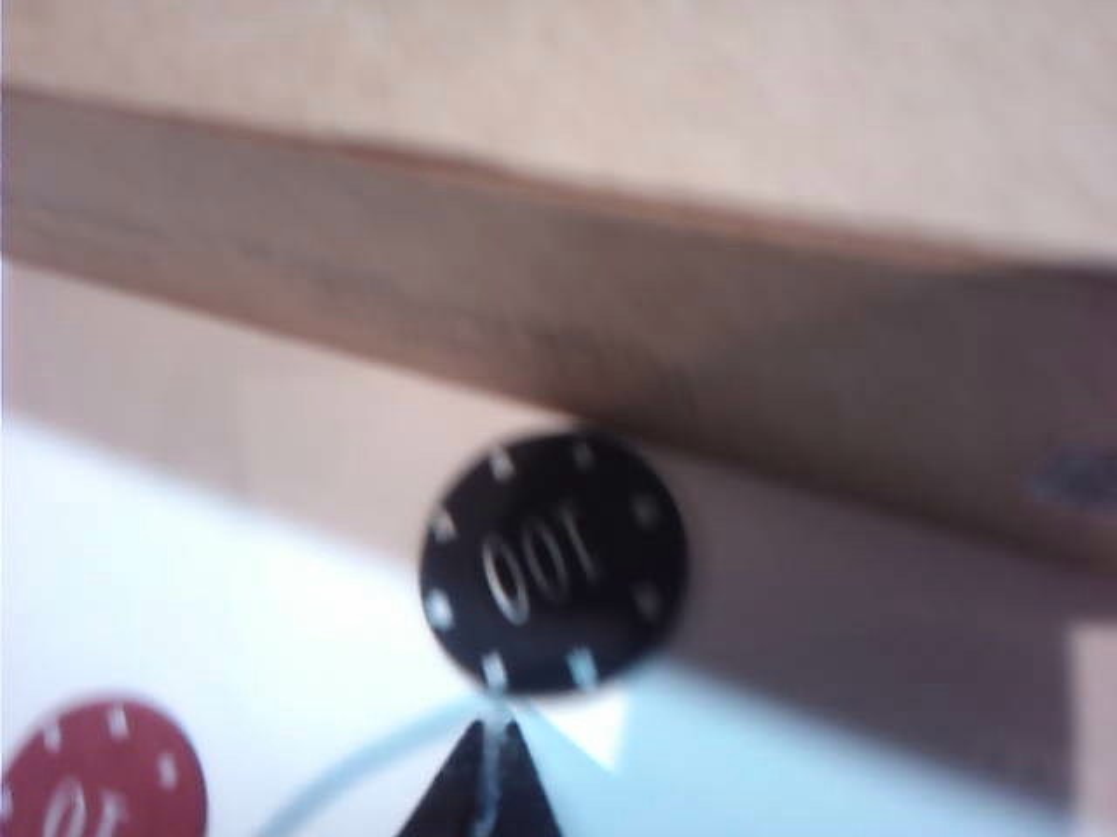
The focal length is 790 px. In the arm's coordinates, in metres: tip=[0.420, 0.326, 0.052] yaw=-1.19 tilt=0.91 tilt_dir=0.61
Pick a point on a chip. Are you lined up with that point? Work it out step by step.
Chip: pixel (554, 560)
Where the gripper would land if lowered vertically: (523, 721)
Error right in the image ≈ 0.004 m
Error up in the image ≈ 0.021 m
Image right, in the arm's axes = (cos(yaw), sin(yaw)) = (cos(-1.19), sin(-1.19)) = (0.372, -0.928)
Image up, in the arm's axes = (-sin(yaw), cos(yaw)) = (0.928, 0.372)
Move = error right × image right + error up × image up = 0.004 × (0.372, -0.928) + 0.021 × (0.928, 0.372) = (0.021, 0.004) m
New position = tip + move = (0.420, 0.326) + (0.021, 0.004) = (0.441, 0.330) m
Distance to move = √(0.021² + 0.004²) = 0.021 m
Lined up (within 0.02 m)? 0.021 ≥ 0.02, so no
